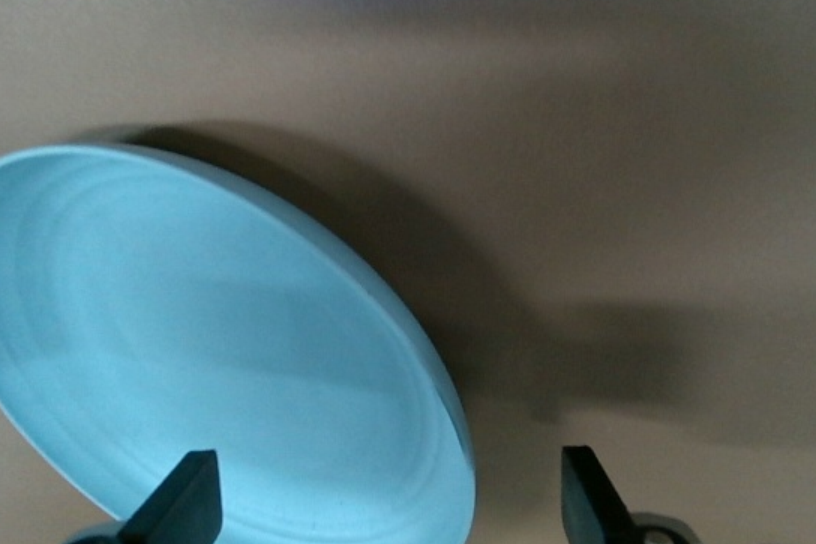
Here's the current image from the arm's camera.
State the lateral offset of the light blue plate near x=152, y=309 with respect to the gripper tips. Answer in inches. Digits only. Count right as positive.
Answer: -3.6
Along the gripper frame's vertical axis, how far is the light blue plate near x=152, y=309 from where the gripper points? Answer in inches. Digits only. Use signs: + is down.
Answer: -1.2
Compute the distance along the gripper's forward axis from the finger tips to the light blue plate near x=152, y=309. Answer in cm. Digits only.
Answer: 5.5
